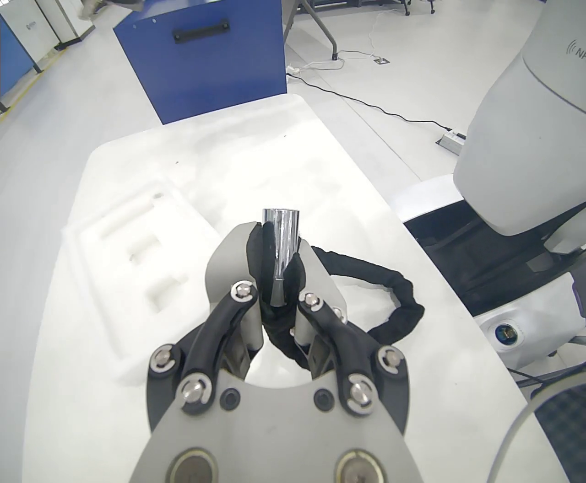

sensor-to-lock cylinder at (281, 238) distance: 107 millimetres
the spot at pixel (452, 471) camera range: 187 millimetres
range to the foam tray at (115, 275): 317 millimetres
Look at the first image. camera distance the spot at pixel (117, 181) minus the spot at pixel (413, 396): 251 millimetres
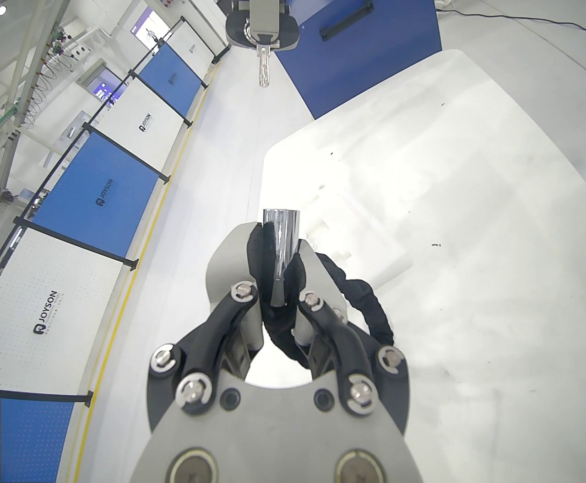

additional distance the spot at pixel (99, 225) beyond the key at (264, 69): 2253 millimetres
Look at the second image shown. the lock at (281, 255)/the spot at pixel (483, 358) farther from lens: The spot at pixel (483, 358)
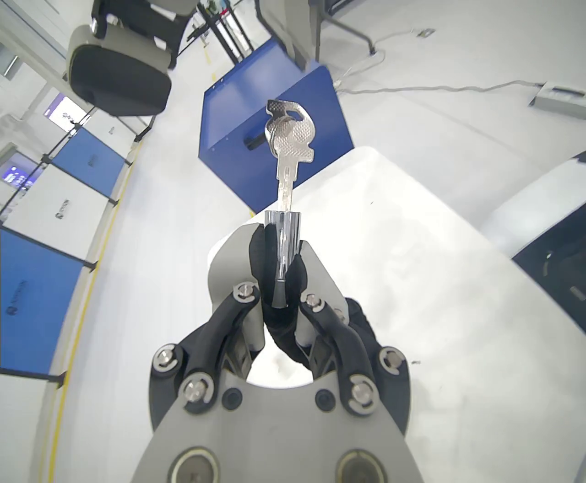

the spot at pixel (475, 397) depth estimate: 270 millimetres
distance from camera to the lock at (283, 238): 107 millimetres
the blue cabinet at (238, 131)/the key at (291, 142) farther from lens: The blue cabinet
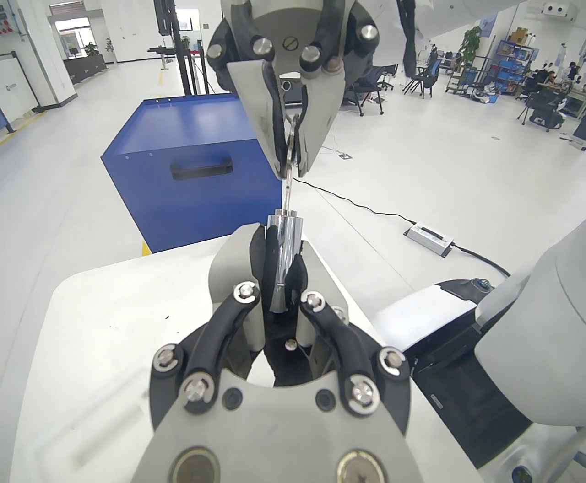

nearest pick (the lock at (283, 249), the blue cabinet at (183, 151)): The lock
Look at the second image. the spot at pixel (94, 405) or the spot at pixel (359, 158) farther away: The spot at pixel (94, 405)
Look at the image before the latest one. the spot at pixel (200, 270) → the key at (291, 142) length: 1732 millimetres
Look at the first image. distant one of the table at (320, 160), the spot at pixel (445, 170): The spot at pixel (445, 170)
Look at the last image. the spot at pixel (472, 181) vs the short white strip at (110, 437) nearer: The short white strip at (110, 437)
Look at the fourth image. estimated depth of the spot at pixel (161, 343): 380 millimetres
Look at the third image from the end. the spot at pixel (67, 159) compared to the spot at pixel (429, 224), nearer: The spot at pixel (429, 224)
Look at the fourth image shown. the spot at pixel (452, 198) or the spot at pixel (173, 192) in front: The spot at pixel (173, 192)
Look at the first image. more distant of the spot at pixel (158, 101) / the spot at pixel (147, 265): The spot at pixel (158, 101)
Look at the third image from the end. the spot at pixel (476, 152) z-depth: 360 millimetres
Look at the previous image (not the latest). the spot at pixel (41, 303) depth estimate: 2162 millimetres
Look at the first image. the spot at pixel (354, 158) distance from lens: 1355 millimetres
